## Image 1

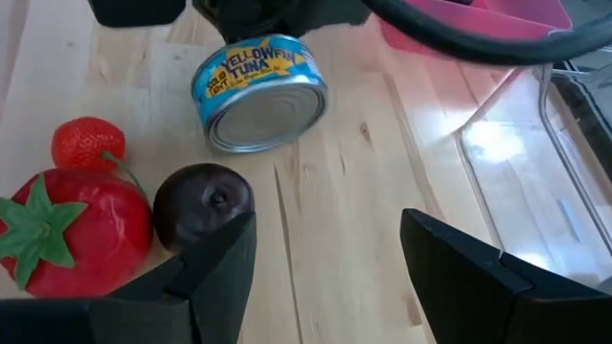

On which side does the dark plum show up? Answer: Left.
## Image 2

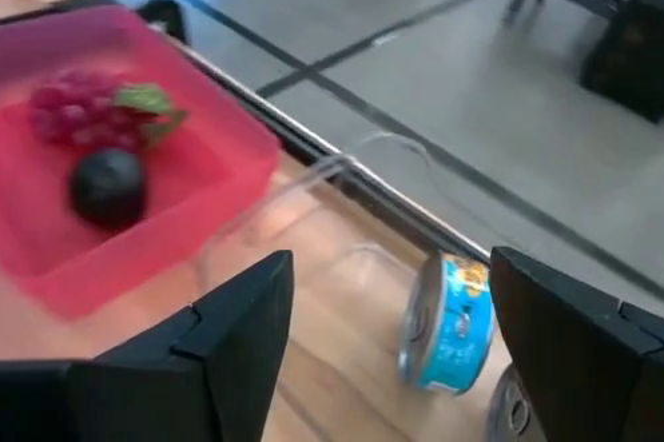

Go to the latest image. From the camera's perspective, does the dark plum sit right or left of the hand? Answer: Left.
